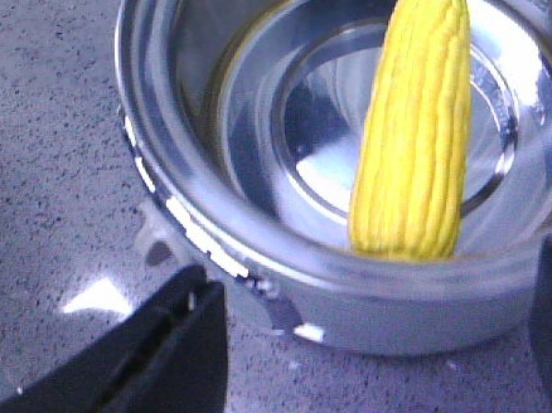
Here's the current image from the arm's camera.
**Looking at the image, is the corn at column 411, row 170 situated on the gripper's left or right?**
right

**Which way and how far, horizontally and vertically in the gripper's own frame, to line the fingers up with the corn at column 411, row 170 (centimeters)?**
right 1.6 cm; down 3.5 cm

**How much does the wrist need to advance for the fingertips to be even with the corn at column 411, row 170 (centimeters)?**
14.4 cm

